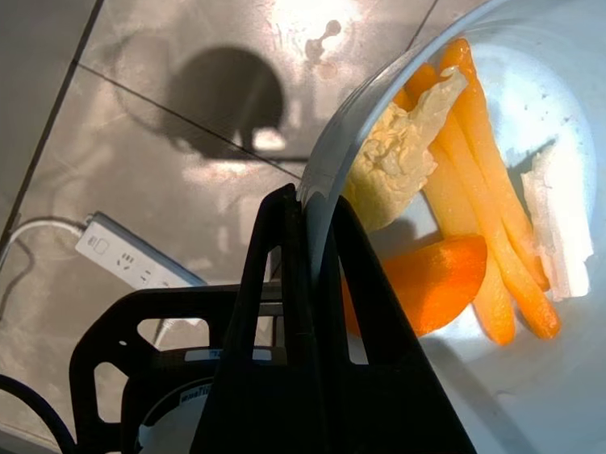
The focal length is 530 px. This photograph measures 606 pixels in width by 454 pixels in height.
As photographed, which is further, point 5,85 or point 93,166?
point 93,166

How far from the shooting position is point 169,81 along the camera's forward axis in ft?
2.22

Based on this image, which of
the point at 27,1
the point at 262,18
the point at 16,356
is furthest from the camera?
the point at 16,356

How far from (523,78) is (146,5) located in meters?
0.56

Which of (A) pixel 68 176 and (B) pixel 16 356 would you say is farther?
(B) pixel 16 356

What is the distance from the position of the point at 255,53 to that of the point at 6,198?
0.35 meters

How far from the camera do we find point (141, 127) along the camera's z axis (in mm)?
693

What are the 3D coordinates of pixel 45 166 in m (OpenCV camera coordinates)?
(-0.356, -0.084, 0.696)

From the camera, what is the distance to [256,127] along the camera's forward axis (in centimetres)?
70.9

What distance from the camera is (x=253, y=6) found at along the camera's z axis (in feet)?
2.15

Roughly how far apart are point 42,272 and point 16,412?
0.28 m

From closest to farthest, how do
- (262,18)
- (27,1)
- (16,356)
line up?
(27,1) → (262,18) → (16,356)

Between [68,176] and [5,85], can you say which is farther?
[68,176]

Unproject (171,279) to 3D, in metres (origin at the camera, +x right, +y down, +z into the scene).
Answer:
(-0.190, 0.075, 0.739)

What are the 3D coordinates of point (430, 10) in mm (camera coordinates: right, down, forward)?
(160, -276, 683)

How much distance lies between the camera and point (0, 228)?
1.982 feet

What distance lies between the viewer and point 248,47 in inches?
26.51

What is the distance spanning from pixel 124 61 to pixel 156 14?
7.3 cm

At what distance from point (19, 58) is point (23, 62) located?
0.02 metres

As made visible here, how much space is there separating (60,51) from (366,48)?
0.37m

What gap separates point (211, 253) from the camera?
764mm

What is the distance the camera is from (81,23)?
533 mm

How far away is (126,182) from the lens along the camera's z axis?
715 millimetres
